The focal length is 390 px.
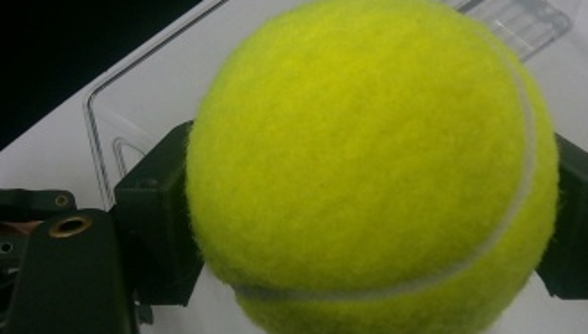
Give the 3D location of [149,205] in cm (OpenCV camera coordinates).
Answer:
(-2.6, 0.7, 7.4)

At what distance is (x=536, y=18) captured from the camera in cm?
21.5

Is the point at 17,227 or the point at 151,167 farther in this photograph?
the point at 17,227

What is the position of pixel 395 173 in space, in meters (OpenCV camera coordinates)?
(0.015, 0.001, 0.055)

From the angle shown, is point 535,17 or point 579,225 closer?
point 579,225

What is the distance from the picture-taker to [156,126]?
10.22 inches

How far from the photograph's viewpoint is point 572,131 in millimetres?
186

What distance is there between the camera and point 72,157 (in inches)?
12.71

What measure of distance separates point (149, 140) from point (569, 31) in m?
0.261

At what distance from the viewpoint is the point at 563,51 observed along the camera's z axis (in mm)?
203

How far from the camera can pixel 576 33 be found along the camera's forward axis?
20.4 centimetres

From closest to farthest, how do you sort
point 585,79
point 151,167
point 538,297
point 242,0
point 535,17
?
1. point 151,167
2. point 538,297
3. point 585,79
4. point 535,17
5. point 242,0

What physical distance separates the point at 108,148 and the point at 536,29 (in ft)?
0.820

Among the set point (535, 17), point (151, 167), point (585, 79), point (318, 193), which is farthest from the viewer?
point (535, 17)

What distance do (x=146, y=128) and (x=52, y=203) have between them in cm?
8.3

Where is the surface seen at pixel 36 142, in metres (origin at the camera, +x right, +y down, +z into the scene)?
(-0.217, -0.021, 0.348)

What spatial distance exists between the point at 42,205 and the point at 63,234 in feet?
0.426

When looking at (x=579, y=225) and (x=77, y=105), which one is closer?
(x=579, y=225)

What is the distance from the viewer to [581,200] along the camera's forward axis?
68 mm

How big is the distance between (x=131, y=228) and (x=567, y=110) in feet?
0.697

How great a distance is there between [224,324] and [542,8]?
259 mm

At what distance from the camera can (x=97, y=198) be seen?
29.6cm

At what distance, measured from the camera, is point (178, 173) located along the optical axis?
0.260 ft
